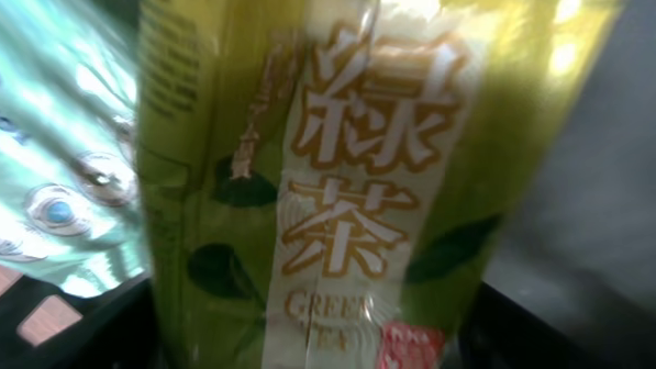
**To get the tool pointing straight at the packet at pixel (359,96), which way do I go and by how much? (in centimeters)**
Right 0.9 cm, then up 5.9 cm

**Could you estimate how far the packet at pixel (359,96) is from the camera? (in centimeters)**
5.3 cm

